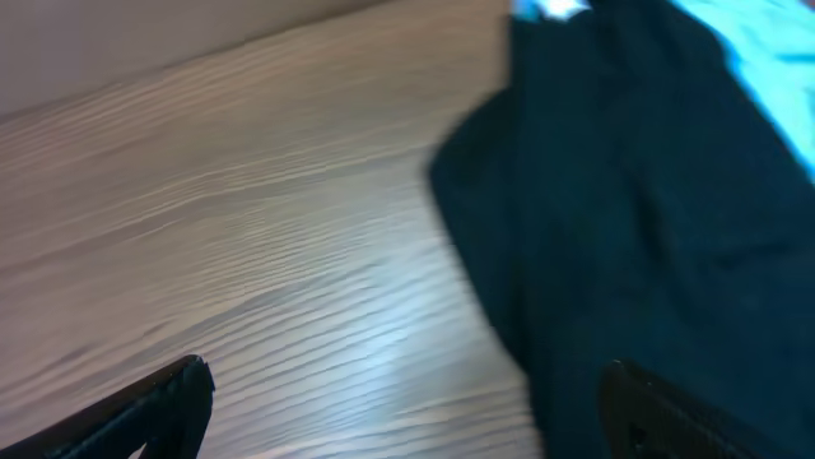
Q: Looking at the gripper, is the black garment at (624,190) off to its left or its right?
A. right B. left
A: A.
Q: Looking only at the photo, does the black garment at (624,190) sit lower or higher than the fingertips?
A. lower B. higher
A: B.
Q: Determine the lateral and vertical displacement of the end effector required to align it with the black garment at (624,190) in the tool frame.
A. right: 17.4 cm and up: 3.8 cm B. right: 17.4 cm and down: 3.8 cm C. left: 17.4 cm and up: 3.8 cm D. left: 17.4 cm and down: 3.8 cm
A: B.
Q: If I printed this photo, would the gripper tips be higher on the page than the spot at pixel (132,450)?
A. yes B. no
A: A.
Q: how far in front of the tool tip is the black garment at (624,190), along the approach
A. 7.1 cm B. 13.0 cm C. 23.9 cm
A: C.
